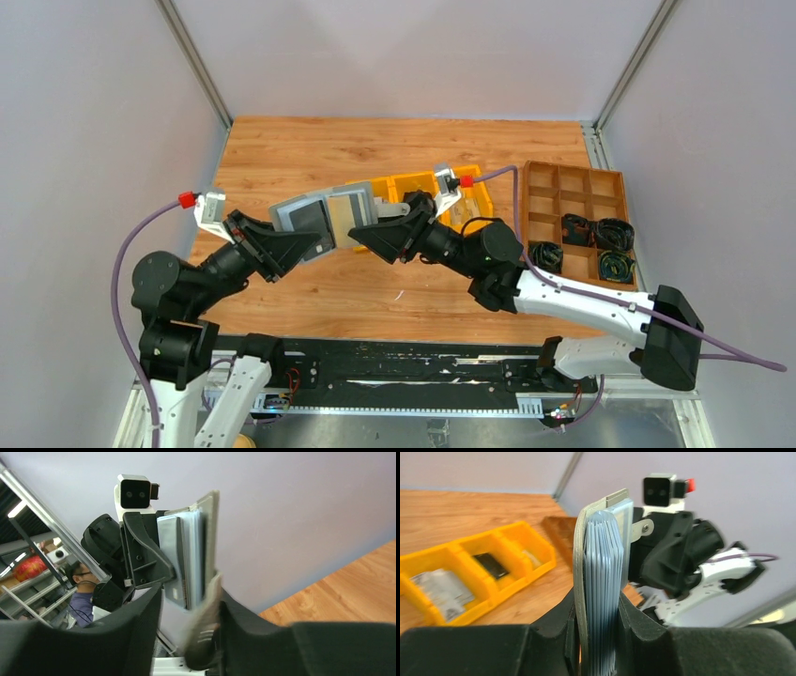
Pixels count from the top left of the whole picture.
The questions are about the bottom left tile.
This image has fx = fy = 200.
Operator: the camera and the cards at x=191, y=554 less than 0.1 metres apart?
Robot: No.
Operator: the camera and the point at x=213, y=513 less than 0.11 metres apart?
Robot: No.
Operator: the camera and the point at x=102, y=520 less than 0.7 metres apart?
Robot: Yes.
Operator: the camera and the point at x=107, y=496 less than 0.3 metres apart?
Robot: No.
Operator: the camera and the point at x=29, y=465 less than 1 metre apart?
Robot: Yes.
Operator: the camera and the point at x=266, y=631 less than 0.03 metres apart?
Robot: No.
